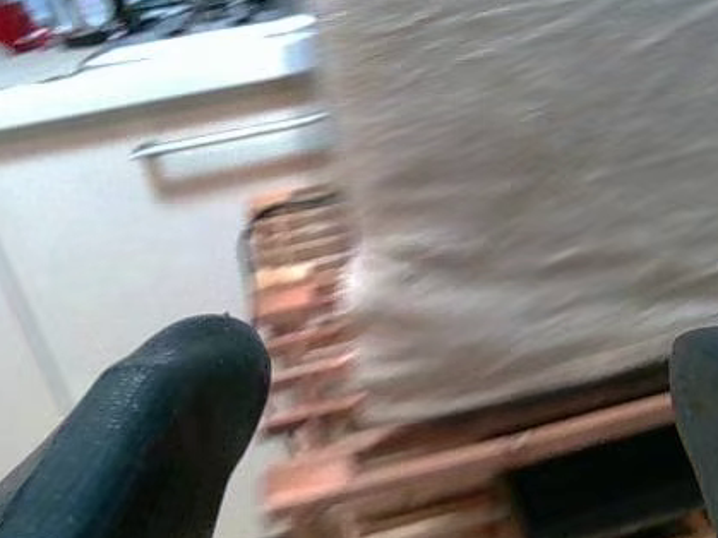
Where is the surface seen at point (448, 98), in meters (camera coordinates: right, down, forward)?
(0.040, -0.076, 0.314)

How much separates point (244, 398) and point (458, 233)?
0.26m

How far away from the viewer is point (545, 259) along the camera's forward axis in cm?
35.9

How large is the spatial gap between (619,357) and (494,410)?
80mm

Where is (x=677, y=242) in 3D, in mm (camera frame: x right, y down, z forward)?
(172, -14, 370)

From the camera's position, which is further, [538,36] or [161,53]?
[161,53]

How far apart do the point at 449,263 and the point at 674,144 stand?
0.416 feet

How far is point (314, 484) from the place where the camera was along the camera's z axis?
15.42 inches

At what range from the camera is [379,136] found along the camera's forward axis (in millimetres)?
321

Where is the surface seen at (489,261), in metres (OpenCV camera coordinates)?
(0.066, -0.003, 0.355)

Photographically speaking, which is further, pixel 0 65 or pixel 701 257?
pixel 0 65

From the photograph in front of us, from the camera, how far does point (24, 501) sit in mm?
61

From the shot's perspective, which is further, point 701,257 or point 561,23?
point 701,257

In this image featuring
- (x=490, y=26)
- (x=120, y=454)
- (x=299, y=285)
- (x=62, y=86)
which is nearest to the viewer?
(x=120, y=454)

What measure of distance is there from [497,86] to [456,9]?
39mm

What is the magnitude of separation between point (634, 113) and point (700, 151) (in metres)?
0.05

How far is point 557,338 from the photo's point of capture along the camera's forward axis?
1.261ft

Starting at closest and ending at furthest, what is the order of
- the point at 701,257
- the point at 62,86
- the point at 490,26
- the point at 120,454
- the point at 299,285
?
the point at 120,454, the point at 490,26, the point at 701,257, the point at 299,285, the point at 62,86

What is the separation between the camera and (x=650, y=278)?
1.238ft

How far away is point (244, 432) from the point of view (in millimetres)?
98

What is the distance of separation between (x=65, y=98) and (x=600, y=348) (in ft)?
2.10

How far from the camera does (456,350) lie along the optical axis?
37.7cm

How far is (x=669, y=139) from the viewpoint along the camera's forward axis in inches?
13.39
